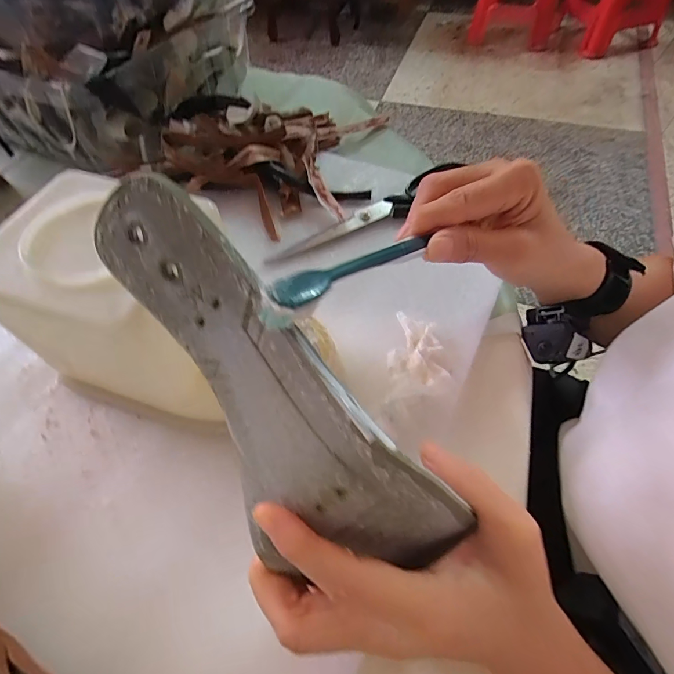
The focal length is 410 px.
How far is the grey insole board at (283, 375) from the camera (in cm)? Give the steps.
Opposite edges: (103, 205), (428, 566)
Physical span ≈ 20.5 cm
Apparent span = √((428 − 103)² + (566 − 205)²) = 486 px
Distance = focal length × physical span ÷ apparent span = 410 × 20.5 ÷ 486 = 17.3 cm
